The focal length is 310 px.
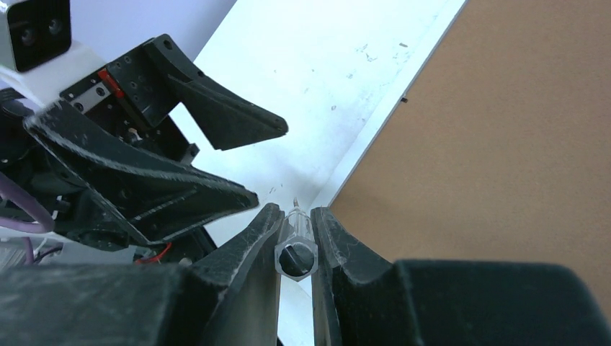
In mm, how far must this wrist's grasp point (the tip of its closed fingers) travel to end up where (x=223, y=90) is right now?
140

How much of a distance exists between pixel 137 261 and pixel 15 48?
0.370 meters

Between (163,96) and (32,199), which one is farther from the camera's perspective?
(32,199)

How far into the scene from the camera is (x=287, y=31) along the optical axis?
0.494 metres

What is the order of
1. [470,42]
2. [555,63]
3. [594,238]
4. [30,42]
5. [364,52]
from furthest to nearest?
[364,52] > [470,42] > [555,63] > [594,238] > [30,42]

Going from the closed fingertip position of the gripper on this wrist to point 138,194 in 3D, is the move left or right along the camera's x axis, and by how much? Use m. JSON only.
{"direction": "left", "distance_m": 0.101}

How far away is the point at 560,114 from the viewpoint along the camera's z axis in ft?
0.809

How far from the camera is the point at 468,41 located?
311 mm

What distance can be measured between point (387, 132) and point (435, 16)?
0.159 m

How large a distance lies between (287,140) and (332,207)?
132 millimetres

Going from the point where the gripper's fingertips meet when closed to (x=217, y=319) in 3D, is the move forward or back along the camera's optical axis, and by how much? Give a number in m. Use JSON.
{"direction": "back", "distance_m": 0.106}

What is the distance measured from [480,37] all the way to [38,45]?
357 mm

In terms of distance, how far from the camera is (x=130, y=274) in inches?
1.26

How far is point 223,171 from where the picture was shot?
463 mm

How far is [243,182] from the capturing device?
0.433 m

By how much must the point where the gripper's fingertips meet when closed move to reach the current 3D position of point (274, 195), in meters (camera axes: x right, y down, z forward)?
(-0.034, 0.011, 0.247)

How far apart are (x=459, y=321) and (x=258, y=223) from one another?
3.53 inches

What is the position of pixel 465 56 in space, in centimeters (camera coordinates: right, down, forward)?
(16.0, -11.5, 30.6)

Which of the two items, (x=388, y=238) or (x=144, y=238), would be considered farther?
(x=388, y=238)

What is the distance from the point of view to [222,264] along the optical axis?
3.00 inches

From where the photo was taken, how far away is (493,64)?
0.289 meters

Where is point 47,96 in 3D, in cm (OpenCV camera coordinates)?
(-15.1, -4.5, 18.3)

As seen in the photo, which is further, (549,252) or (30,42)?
(549,252)

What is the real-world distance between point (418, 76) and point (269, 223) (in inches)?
10.89

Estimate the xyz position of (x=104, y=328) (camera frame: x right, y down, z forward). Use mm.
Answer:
(-18, 14, 29)

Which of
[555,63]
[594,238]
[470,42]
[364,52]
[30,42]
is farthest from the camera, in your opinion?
[364,52]

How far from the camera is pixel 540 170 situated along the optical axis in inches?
9.50
